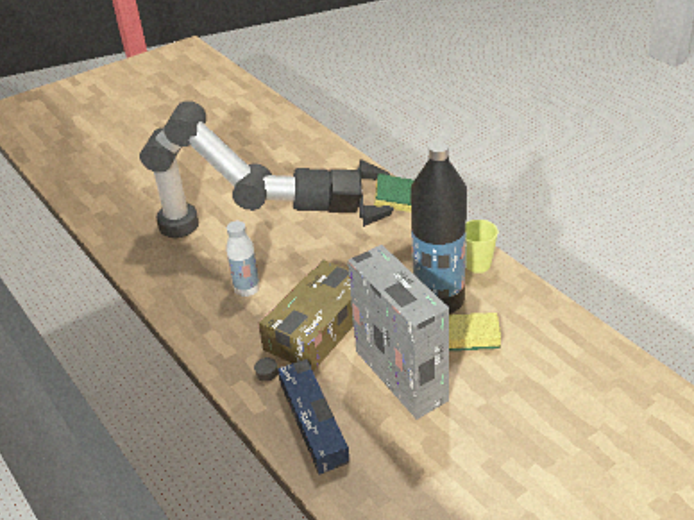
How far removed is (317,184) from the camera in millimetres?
1504

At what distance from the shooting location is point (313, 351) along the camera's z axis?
137.4cm

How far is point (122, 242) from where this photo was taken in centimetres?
167.5

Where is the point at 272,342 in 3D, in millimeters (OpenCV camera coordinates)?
(-114, 128, 1406)

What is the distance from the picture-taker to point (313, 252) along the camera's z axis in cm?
161.2

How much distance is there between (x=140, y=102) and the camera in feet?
6.765

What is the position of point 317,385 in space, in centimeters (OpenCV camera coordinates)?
(-4.2, 18.5, 132.6)

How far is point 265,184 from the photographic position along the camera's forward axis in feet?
4.942

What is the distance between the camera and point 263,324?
1393 millimetres

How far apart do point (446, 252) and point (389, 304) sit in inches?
7.70

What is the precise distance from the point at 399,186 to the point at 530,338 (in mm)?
361

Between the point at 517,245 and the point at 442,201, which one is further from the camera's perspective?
the point at 517,245

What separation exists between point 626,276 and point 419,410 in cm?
169.9

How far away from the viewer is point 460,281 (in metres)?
1.436

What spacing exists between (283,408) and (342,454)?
145 millimetres

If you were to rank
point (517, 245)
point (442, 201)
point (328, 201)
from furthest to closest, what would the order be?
point (517, 245)
point (328, 201)
point (442, 201)

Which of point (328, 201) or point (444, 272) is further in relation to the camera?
point (328, 201)
